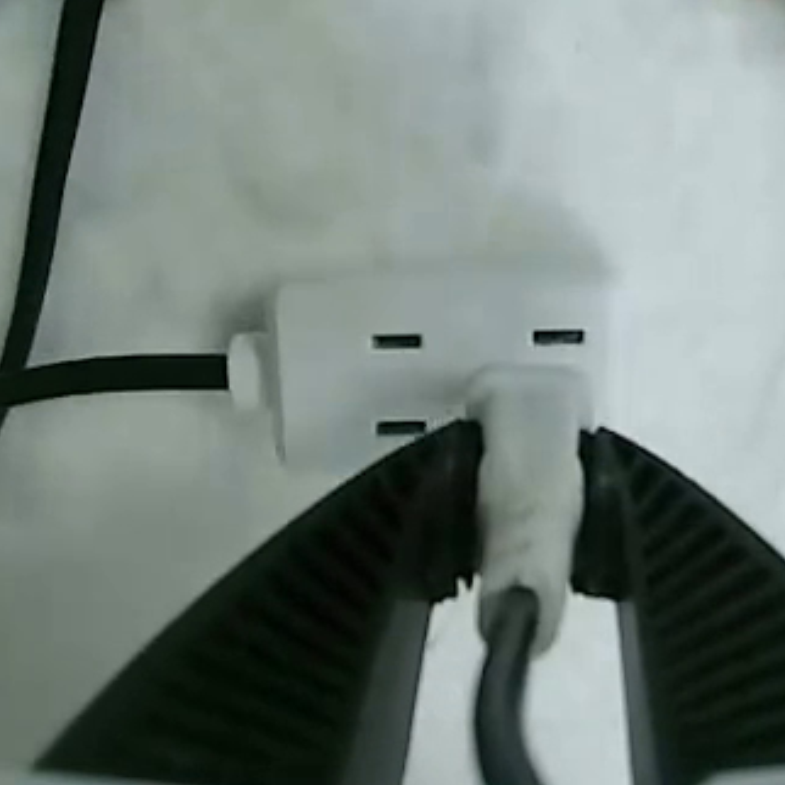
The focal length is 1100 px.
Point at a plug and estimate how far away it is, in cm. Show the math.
Pixel: (522, 508)
Opposite edges: (476, 510), (583, 510)
Apparent size = 583 - 476 = 107 px
True size: about 1.2 cm
Distance from the camera = focal length * true size / apparent size = 1100 * 1.2 / 107 = 12.3 cm
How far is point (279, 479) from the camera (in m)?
0.175
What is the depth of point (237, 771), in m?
0.081
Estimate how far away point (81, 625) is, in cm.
18.0
